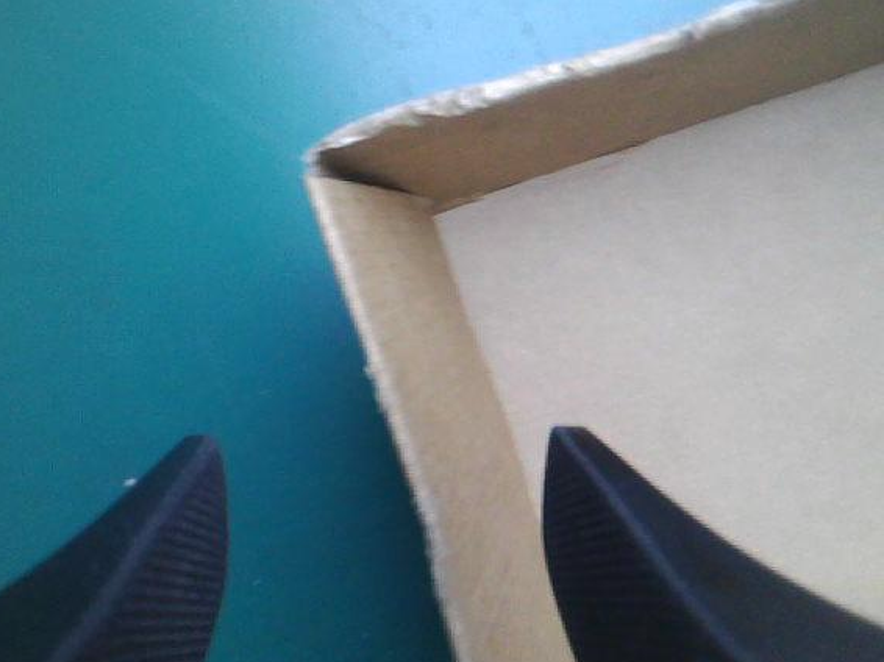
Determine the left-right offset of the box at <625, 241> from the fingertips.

Right: 8.0 centimeters

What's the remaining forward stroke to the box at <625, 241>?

14.0 centimeters

